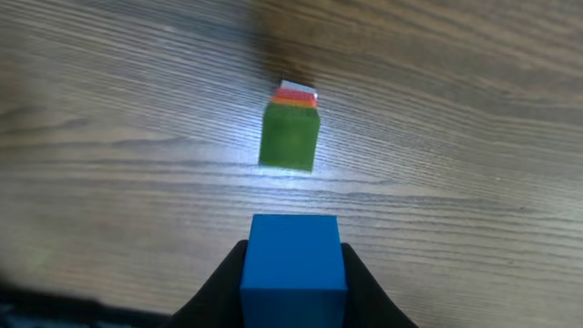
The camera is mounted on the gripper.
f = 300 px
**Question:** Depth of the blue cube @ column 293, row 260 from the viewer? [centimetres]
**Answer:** about 7.6 cm

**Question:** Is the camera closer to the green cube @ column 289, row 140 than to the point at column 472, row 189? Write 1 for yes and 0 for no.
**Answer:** 1

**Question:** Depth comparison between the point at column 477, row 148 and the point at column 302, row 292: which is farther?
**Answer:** the point at column 477, row 148

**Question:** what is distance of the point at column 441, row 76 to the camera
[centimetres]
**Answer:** about 22.6 cm

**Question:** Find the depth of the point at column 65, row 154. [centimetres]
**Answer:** about 25.1 cm

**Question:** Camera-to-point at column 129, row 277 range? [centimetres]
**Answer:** about 29.9 cm

